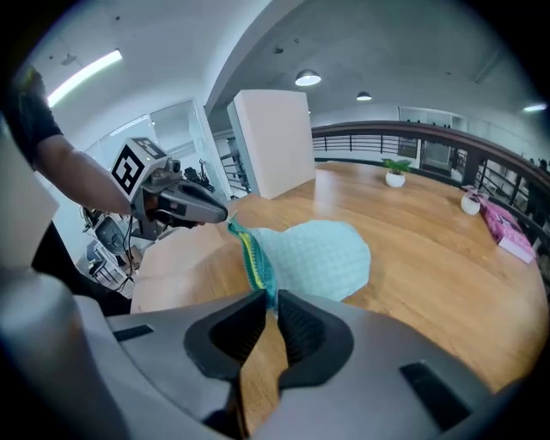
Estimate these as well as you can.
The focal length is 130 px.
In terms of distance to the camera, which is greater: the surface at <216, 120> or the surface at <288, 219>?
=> The surface at <216, 120>, I'd say.
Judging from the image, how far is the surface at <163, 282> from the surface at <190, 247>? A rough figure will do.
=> About 106 millimeters, straight-line.
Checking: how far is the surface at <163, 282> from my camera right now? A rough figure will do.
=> Depth: 212 millimeters.
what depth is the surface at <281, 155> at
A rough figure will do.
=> Maybe 371 millimeters.
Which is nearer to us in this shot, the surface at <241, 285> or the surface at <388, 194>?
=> I'd say the surface at <241, 285>.
